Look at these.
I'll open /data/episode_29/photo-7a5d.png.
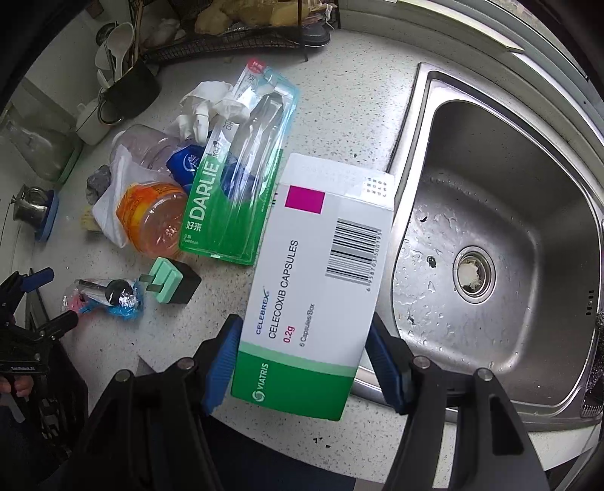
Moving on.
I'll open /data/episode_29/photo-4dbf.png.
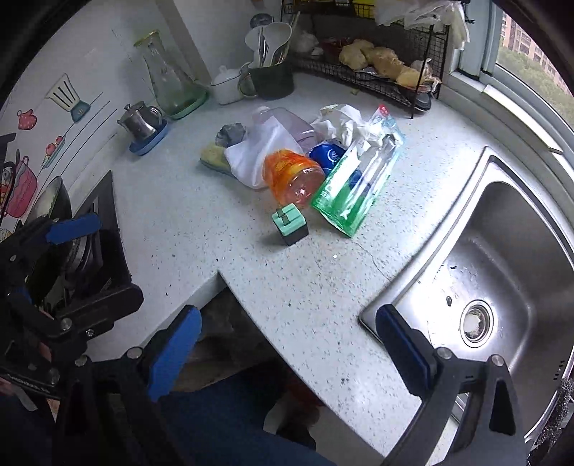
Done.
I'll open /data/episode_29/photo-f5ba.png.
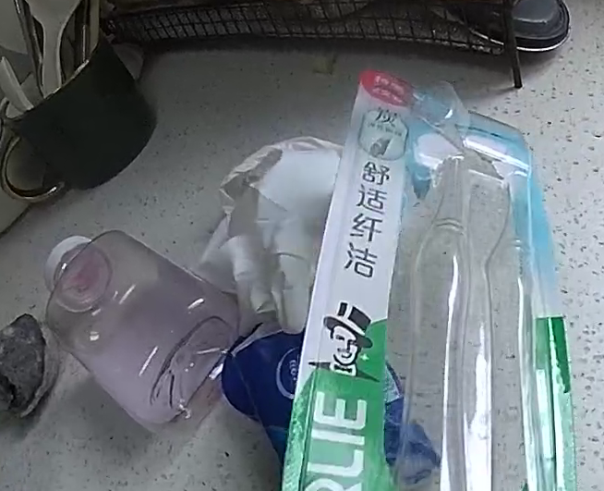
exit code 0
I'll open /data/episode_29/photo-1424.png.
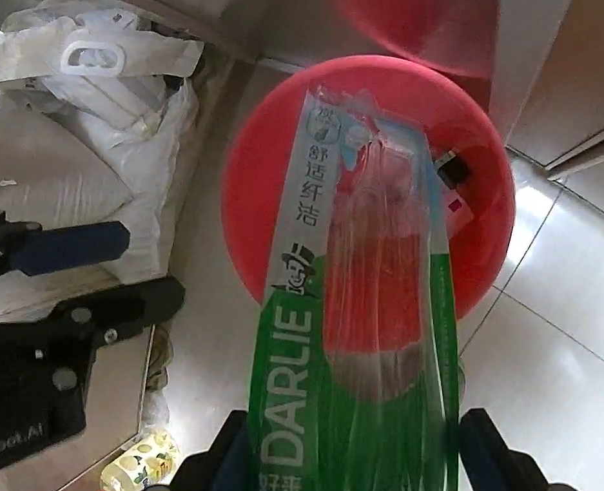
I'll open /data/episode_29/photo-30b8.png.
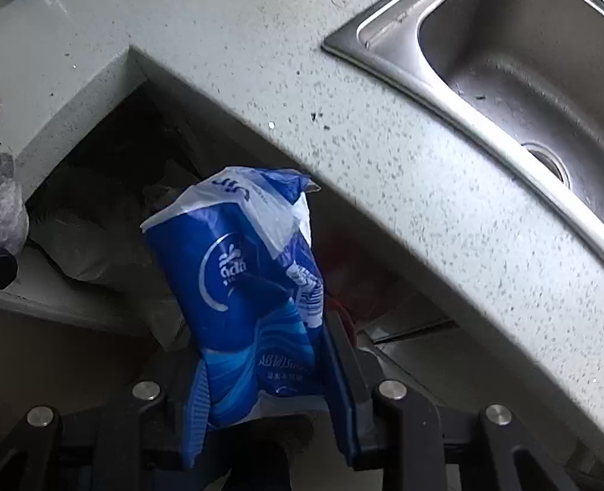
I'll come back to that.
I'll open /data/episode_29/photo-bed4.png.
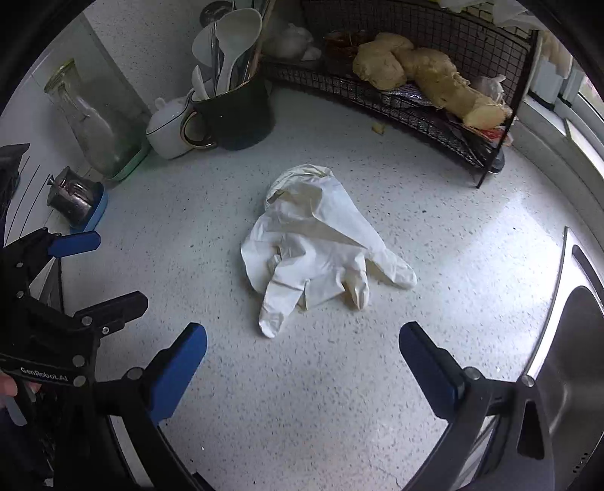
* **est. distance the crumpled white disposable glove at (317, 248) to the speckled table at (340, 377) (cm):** 10.0
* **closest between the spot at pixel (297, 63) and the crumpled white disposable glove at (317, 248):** crumpled white disposable glove at (317, 248)
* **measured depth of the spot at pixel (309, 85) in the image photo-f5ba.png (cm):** 37.4
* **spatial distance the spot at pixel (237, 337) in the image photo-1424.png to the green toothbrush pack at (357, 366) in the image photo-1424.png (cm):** 49.6
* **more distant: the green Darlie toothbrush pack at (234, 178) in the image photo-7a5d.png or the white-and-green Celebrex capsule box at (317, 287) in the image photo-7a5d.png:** green Darlie toothbrush pack
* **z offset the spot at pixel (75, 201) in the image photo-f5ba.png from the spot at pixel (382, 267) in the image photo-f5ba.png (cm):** 26.9
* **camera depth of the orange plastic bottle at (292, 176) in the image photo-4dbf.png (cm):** 21.9
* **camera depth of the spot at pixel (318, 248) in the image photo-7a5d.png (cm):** 10.3
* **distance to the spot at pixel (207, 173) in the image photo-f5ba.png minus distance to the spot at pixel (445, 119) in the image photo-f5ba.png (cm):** 18.0
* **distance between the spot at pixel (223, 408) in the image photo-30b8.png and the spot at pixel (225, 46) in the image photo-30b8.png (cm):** 25.9
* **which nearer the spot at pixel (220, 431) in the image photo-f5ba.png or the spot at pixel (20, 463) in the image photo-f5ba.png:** spot at pixel (220, 431) in the image photo-f5ba.png
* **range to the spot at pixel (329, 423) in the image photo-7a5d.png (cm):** 15.1
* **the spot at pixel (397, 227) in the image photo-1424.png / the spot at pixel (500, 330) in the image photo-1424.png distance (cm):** 37.3
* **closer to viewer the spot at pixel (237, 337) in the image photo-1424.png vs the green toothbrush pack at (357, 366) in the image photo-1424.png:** green toothbrush pack at (357, 366) in the image photo-1424.png
